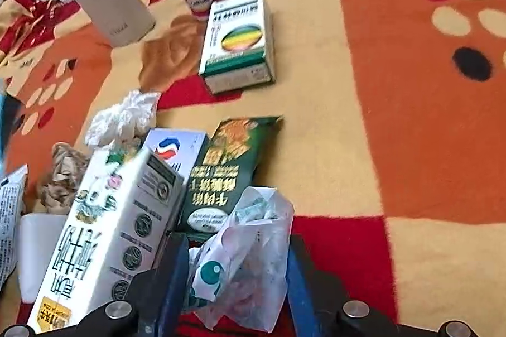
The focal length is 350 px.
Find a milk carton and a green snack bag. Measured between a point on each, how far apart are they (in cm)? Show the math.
Milk carton: at (107, 229), depth ≈ 15.0 cm
Green snack bag: at (226, 173), depth ≈ 18.8 cm
Difference across the image ≈ 6.0 cm
Depth difference = 18.8 - 15.0 = 3.8 cm
Distance = √(difference across the image² + depth difference²) = √(6.0² + 3.8²) = 7.1 cm
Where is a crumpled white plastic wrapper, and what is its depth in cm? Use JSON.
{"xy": [245, 258], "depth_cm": 10.4}
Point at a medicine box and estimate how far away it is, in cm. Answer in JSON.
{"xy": [239, 40], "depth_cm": 25.0}
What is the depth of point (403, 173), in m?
0.167
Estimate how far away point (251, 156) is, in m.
0.189
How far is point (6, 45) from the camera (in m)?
0.694
